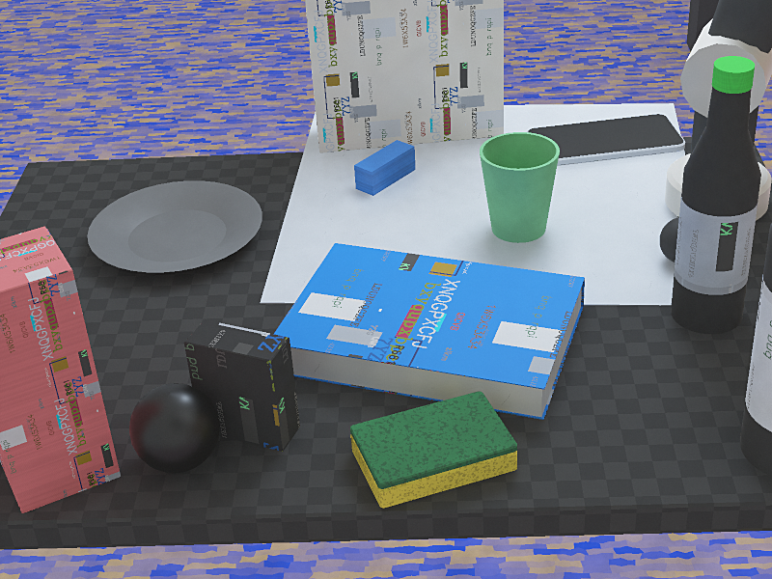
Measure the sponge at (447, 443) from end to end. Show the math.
True size: about 11.1 cm
Edges: (361, 468), (505, 427)
Size in pixels = sqrt((505 - 361)^2 + (468 - 427)^2) = 150 px
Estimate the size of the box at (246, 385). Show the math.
True size: about 8.2 cm
Edges: (189, 374), (295, 396)
Size in pixels = sqrt((295 - 189)^2 + (396 - 374)^2) = 108 px
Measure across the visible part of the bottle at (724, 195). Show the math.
True size: about 5.9 cm
Edges: (681, 191), (757, 198)
Size in pixels = sqrt((757 - 681)^2 + (198 - 191)^2) = 76 px
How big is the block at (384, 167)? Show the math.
True size: about 7.3 cm
Edges: (355, 185), (414, 150)
Size in pixels = sqrt((414 - 355)^2 + (185 - 150)^2) = 69 px
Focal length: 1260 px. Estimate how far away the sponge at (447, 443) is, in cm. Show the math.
Distance from the camera = focal length * true size / size in pixels = 1260 * 11.1 / 150 = 93.2 cm
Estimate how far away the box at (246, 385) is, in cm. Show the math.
Distance from the camera = focal length * true size / size in pixels = 1260 * 8.2 / 108 = 95.7 cm
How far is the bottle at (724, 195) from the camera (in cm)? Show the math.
Distance from the camera = focal length * true size / size in pixels = 1260 * 5.9 / 76 = 97.8 cm
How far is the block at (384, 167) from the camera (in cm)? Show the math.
Distance from the camera = focal length * true size / size in pixels = 1260 * 7.3 / 69 = 133.3 cm
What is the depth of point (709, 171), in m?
0.98
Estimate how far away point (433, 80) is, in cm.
131.8
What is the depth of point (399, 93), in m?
1.32
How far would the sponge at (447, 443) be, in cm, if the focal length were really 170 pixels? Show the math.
Distance from the camera = focal length * true size / size in pixels = 170 * 11.1 / 150 = 12.6 cm
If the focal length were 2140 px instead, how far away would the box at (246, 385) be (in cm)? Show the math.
Distance from the camera = focal length * true size / size in pixels = 2140 * 8.2 / 108 = 162.5 cm
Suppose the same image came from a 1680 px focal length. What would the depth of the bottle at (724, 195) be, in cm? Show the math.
Distance from the camera = focal length * true size / size in pixels = 1680 * 5.9 / 76 = 130.4 cm
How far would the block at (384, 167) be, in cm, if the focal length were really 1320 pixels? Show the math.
Distance from the camera = focal length * true size / size in pixels = 1320 * 7.3 / 69 = 139.7 cm
